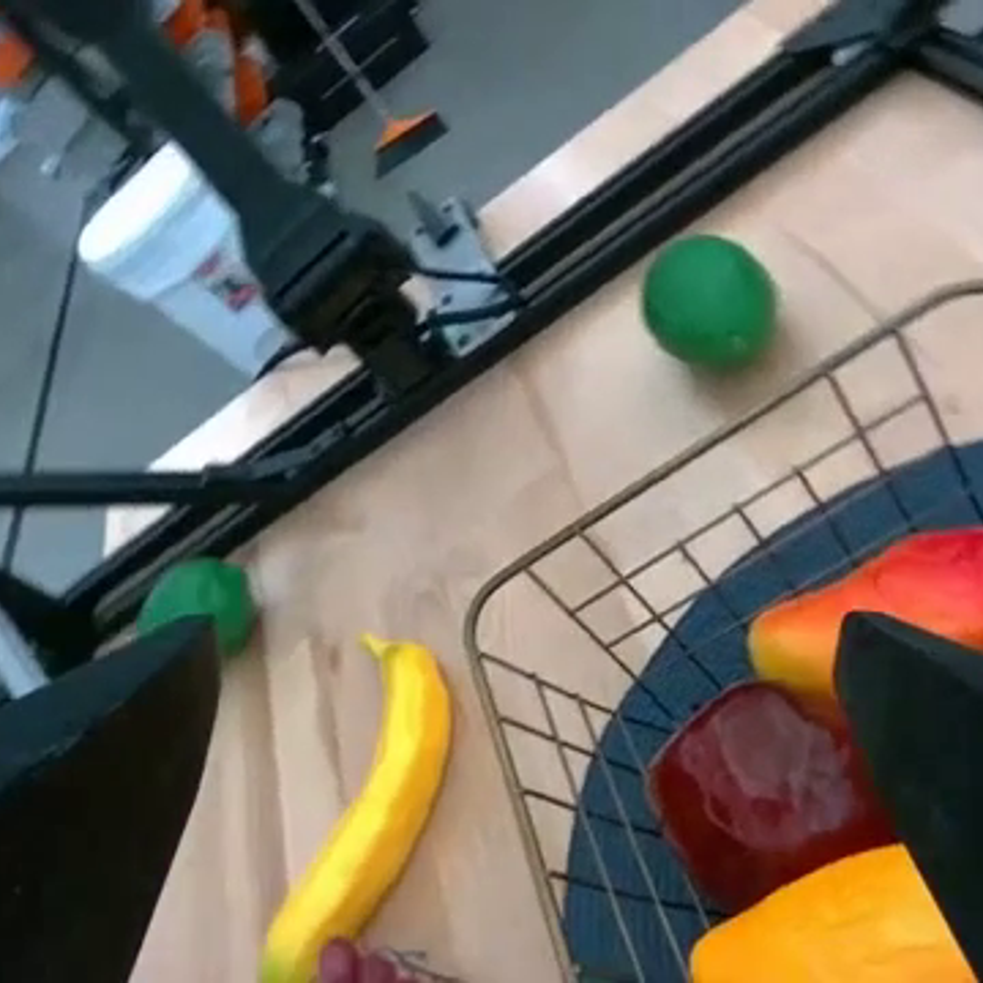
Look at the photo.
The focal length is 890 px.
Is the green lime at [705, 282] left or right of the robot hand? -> The answer is right.
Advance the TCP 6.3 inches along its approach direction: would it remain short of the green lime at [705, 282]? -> yes
